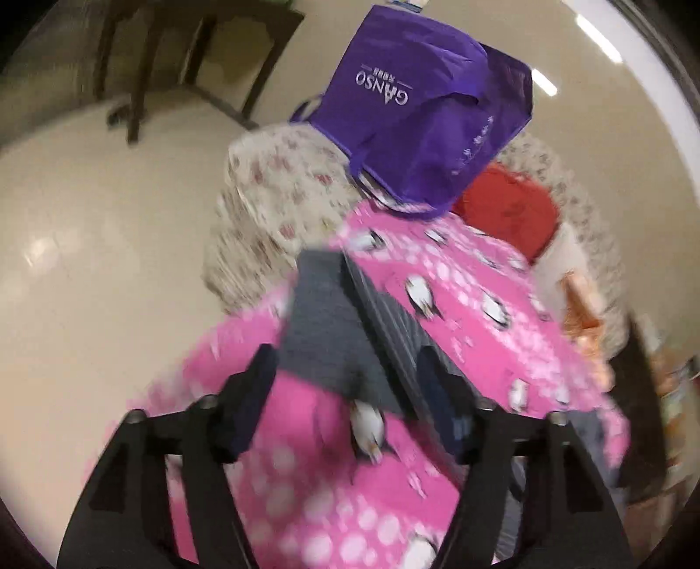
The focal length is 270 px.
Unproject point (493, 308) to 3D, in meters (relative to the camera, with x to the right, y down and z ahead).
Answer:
(0.180, 0.028, 0.297)

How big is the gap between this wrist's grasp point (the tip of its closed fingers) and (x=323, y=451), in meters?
0.075

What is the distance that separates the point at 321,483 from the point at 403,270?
0.714 feet

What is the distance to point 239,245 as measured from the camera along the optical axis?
0.526m

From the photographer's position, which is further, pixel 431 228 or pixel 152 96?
pixel 152 96

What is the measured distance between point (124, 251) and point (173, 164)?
534mm

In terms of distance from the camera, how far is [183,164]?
989 millimetres

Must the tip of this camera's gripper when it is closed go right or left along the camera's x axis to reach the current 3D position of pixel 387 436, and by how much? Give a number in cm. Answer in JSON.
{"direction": "right", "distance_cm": 3.0}

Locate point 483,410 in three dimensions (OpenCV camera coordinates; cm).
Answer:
(4.2, 3.8, 6.9)

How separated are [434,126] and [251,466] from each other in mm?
451

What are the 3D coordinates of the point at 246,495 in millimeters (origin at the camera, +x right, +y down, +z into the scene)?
(-58, 121, 113)

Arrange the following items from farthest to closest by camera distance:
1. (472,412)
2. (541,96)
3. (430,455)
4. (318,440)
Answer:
1. (541,96)
2. (430,455)
3. (318,440)
4. (472,412)

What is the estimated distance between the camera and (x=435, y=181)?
424 mm

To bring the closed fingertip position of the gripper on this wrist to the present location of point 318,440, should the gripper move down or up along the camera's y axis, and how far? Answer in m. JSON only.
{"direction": "down", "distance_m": 0.064}

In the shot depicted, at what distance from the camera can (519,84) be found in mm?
278

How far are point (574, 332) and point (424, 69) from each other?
33.47 inches

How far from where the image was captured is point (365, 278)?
215 millimetres

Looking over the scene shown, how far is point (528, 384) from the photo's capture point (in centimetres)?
27.7

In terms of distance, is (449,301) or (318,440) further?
(449,301)

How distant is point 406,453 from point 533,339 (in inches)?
9.75

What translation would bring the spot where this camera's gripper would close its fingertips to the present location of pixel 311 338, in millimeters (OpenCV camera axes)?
(-25, 1, 52)

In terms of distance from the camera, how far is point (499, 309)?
0.986ft

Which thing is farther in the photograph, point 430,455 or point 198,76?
point 198,76

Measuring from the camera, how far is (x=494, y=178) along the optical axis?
656mm

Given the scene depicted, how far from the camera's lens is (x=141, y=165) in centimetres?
86.6

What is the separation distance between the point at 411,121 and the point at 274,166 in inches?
8.93

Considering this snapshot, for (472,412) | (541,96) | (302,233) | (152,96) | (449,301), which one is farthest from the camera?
(152,96)
